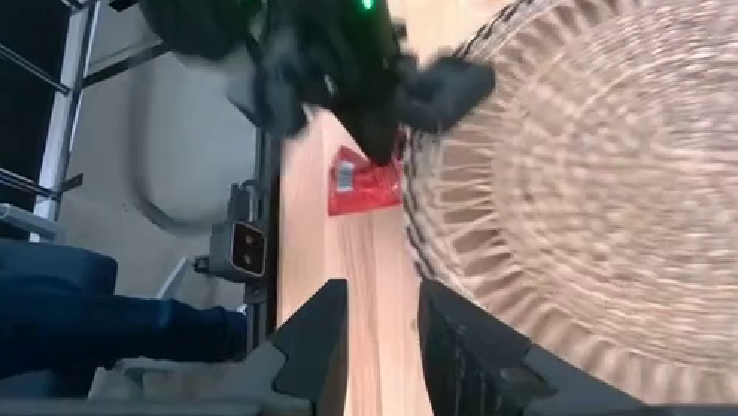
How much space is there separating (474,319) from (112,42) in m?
2.657

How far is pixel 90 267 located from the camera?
3.235 feet

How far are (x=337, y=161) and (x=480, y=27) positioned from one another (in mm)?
169

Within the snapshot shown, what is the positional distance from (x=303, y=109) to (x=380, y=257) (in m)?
0.170

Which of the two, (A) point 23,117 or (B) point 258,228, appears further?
(A) point 23,117

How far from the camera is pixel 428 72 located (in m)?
0.265

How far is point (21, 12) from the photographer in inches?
84.92

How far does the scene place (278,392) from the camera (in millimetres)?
58

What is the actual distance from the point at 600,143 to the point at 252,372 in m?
0.350

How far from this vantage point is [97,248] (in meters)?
1.786

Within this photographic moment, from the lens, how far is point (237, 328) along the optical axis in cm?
116.5

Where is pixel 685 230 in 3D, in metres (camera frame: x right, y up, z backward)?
(0.200, -0.015, -0.315)

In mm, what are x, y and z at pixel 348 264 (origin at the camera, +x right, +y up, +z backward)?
(-18, -49, -409)

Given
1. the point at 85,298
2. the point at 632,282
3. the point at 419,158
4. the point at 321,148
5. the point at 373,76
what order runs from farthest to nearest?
the point at 85,298
the point at 321,148
the point at 419,158
the point at 632,282
the point at 373,76

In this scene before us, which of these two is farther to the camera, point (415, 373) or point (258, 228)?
point (258, 228)

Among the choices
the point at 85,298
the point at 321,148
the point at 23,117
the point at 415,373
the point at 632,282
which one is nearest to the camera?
the point at 632,282

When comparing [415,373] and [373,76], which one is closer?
[373,76]

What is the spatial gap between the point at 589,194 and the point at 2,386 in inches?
32.74

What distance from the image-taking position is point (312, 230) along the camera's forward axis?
1.432 ft

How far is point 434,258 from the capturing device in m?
0.377

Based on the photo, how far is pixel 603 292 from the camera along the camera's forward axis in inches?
12.66

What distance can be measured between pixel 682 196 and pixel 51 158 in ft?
7.722

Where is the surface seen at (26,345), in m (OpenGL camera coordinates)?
(-0.518, -0.207, -0.682)
